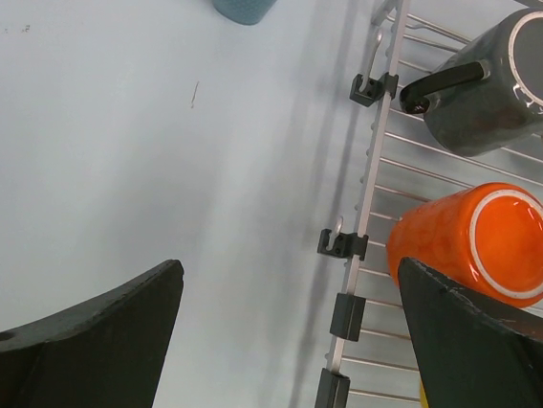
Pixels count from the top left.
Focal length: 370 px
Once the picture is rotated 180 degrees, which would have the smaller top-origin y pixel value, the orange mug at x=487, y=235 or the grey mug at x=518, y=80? the orange mug
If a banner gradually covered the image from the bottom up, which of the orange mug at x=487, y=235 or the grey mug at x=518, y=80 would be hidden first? the orange mug
